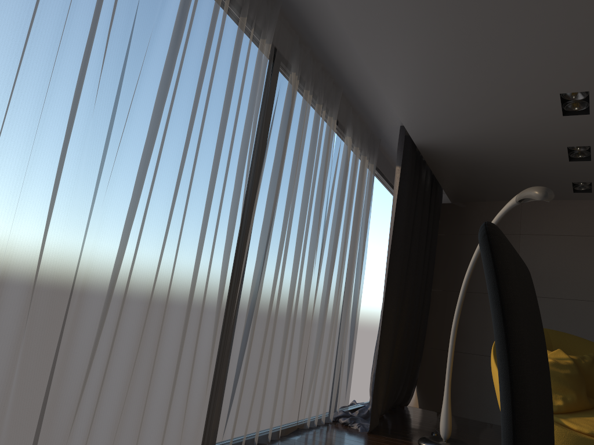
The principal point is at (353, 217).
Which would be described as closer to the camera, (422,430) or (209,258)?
(209,258)

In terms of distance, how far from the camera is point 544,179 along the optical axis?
5.15 m

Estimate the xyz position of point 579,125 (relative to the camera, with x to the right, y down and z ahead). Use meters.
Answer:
(1.71, -0.70, 3.86)

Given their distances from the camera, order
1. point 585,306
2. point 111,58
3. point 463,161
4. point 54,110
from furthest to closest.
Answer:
point 585,306
point 463,161
point 111,58
point 54,110

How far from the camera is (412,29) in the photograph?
293 centimetres

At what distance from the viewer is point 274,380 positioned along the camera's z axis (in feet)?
11.0

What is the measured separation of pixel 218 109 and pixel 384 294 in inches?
89.6

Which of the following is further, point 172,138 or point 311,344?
point 311,344

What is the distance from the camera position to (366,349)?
541 cm

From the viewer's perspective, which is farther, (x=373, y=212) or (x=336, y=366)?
(x=373, y=212)

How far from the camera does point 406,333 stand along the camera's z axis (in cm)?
515

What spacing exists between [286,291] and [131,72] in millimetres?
1827

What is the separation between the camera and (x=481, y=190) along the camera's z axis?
577 centimetres

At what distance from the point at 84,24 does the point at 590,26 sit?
241 centimetres

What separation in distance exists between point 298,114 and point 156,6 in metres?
1.41

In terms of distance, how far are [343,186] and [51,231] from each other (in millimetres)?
2658

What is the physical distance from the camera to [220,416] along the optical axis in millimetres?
2819

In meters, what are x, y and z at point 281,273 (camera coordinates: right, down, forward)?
(-0.48, 0.37, 3.40)

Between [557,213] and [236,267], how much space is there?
4089 millimetres

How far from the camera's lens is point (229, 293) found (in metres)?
2.84

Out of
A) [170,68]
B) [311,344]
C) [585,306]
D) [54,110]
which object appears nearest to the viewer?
[54,110]

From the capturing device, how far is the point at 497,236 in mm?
744

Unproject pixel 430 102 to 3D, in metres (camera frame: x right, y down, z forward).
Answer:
(0.58, -0.85, 3.80)
